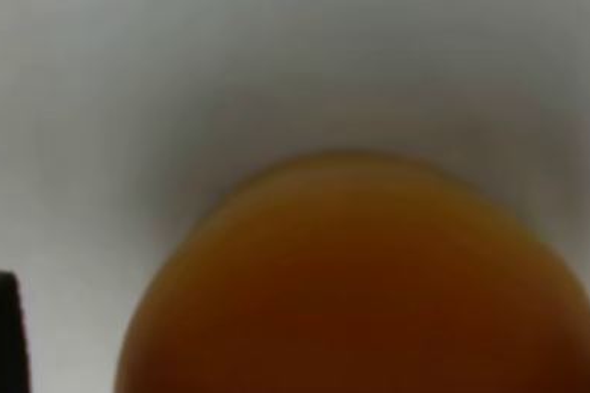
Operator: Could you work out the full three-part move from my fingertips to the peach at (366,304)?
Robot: right 0.1 centimetres, up 0.8 centimetres and back 1.0 centimetres
